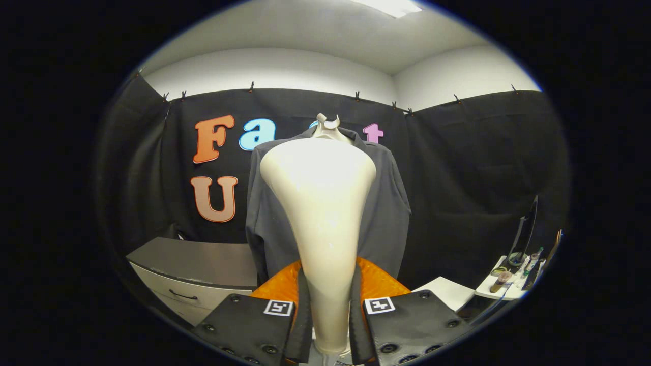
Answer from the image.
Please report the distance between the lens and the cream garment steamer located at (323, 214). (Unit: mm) 111 millimetres
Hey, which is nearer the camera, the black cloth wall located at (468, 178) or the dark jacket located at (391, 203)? the dark jacket
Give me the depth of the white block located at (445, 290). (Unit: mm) 652 millimetres
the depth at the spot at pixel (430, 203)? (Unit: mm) 1168 millimetres
